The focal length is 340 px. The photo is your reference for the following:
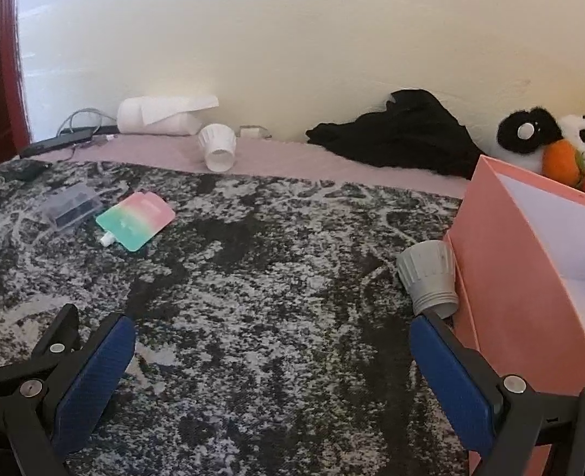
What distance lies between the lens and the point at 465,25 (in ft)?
1.600

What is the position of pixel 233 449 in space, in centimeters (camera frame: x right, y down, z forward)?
(-3.5, 13.6, 18.1)

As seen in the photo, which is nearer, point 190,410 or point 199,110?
point 190,410

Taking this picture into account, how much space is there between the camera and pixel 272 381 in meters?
0.225

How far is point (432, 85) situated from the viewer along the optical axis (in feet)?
1.875

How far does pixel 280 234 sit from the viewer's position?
361 mm

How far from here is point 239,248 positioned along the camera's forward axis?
33.7cm

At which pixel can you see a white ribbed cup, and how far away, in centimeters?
(218, 145), 45.1 centimeters

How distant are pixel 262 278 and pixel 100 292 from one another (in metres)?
0.155

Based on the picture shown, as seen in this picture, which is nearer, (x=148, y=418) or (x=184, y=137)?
(x=148, y=418)

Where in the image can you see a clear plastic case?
(71, 208)

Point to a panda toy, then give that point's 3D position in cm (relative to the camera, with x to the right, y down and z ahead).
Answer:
(546, 140), at (46.2, -16.6, 45.2)

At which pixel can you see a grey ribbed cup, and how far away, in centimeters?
[429, 277], 27.0 centimeters

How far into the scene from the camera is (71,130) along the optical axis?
62.6 cm

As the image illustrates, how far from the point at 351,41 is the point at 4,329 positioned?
0.675 meters

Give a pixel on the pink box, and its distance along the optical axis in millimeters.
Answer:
(503,265), 215 millimeters

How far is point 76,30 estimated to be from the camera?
0.536 meters

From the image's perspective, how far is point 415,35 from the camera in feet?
1.700

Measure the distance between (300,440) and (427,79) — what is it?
63.7 cm

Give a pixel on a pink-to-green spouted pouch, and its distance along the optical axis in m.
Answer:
(136, 220), 0.340 m

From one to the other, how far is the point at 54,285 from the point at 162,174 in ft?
0.761

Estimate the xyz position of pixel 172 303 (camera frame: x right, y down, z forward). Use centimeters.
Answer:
(-10.3, 5.8, 27.3)
